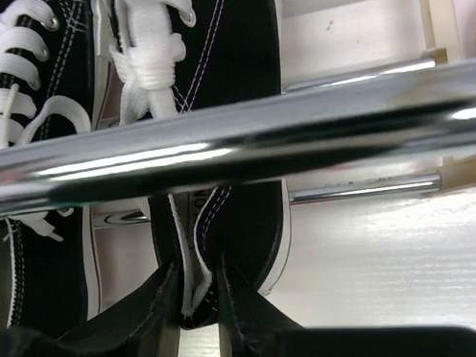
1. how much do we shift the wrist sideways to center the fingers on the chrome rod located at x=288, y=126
20 mm right
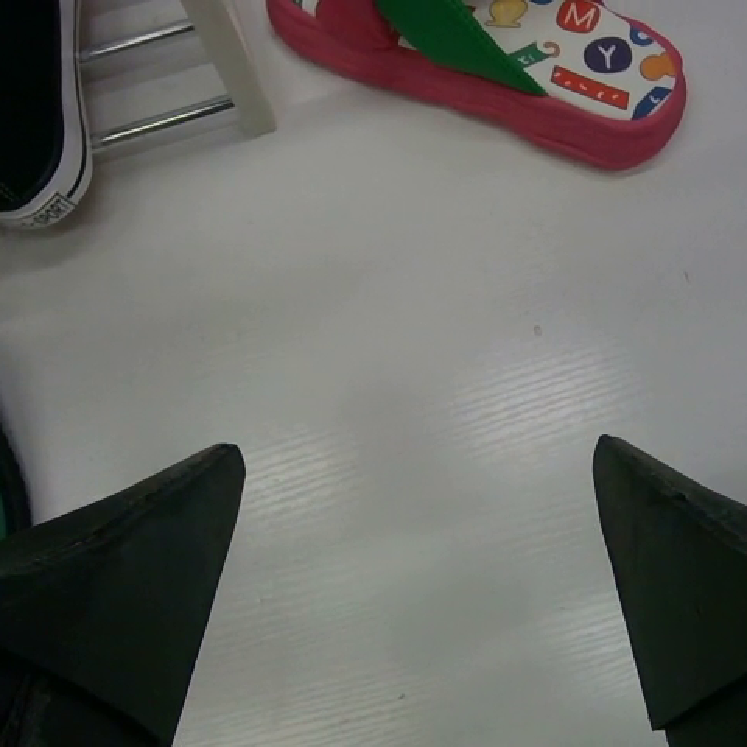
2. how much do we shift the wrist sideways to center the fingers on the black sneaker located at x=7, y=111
196 mm left
